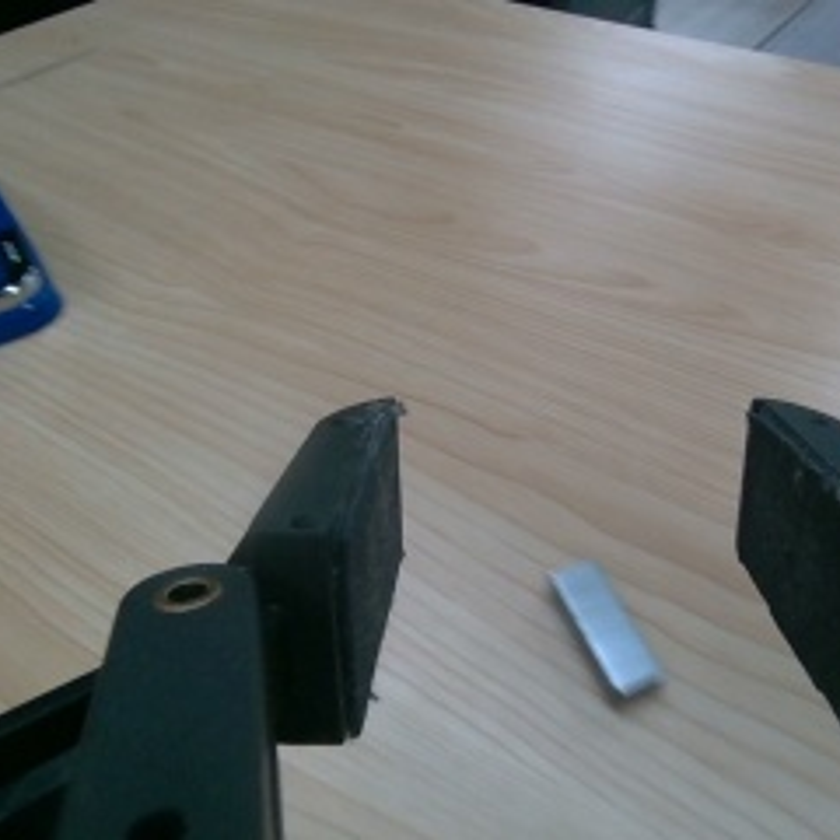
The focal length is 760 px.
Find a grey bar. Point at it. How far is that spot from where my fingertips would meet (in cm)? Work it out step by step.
Where the fingertips would meet: at (573, 464), depth ≈ 11.2 cm
Grey bar: at (582, 586), depth ≈ 19.6 cm
Forward = object depth - fingertip depth = 19.6 - 11.2 = 8.4 cm
Right of the fingertips ≈ 0.9 cm
Down from the fingertips ≈ 3.6 cm
Straight-line distance = sqrt(forward^2 + right^2 + down^2) = sqrt(8.4^2 + 0.9^2 + 3.6^2) = 9.2 cm
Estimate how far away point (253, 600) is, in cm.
6.6
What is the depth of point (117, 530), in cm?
21.9
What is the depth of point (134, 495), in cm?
22.8
